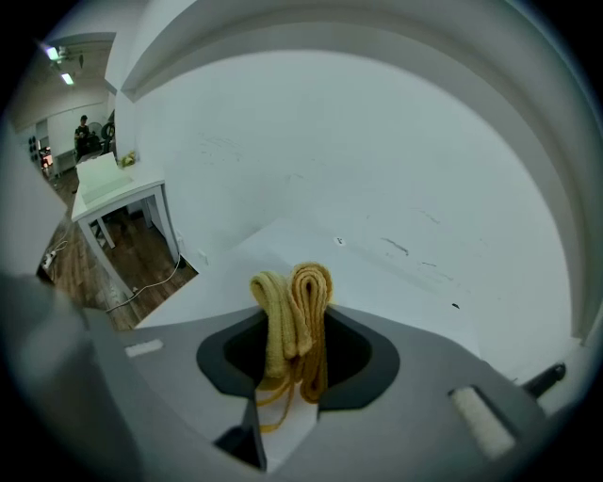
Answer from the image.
Looking at this photo, is the spot at (177, 251) or the folded yellow cloth located at (295, 309) farther from where the picture was taken? Reply in plain English.
Answer:
The spot at (177, 251), I'd say.
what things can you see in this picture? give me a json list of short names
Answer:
["gripper", "yellow fabric item", "white wall", "white table", "wooden floor", "white cable", "person", "ceiling lights"]
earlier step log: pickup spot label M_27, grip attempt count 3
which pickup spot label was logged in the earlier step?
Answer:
it was M_27
Would you say the spot at (230, 118) sits under 14 cm away from the camera?
Answer:
No
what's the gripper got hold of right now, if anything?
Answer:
it looks like it's holding a folded yellow fabric item with a thin cord hanging down.
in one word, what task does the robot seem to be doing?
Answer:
grasping
